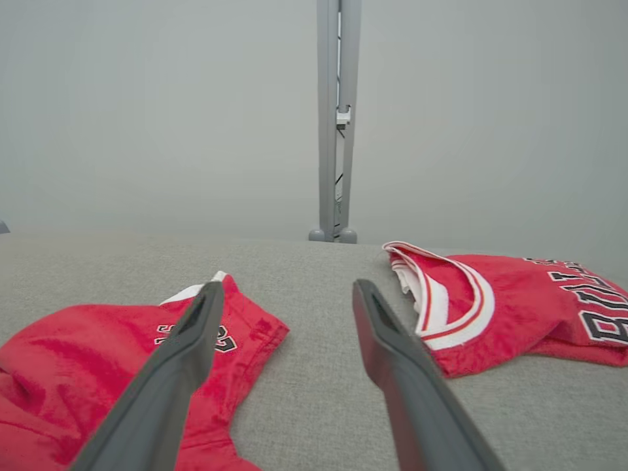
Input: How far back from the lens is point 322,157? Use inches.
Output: approx. 26.4 inches
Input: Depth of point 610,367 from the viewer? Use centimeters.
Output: approx. 27.2 centimeters
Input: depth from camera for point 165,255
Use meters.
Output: approx. 0.419 meters
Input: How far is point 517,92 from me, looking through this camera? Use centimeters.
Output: approx. 57.4 centimeters
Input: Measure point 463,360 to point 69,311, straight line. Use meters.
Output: approx. 0.318 meters
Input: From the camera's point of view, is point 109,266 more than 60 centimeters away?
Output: no
